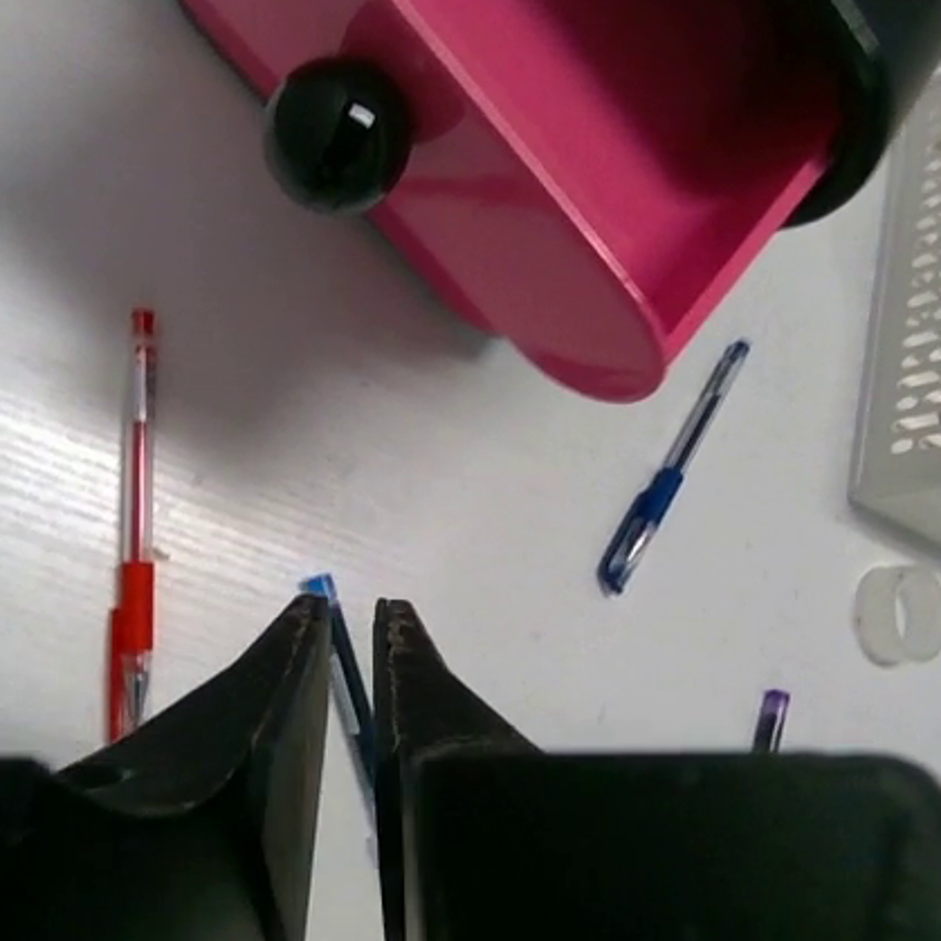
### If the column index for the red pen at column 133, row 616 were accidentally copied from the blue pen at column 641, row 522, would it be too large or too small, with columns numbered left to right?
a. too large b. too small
a

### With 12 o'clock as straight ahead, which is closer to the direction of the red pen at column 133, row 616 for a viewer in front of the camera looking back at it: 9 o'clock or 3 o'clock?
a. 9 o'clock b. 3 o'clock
b

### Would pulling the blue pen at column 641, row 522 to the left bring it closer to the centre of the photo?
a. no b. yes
b

